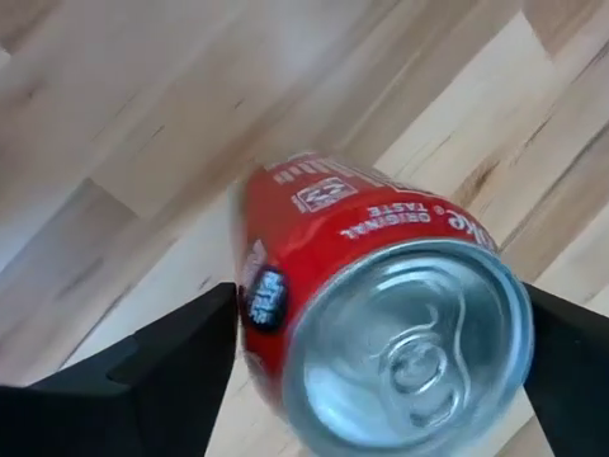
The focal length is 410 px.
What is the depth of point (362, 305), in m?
0.080
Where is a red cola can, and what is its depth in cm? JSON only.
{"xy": [386, 309], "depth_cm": 8.1}
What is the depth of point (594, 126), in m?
0.235
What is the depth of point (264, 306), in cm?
8.4
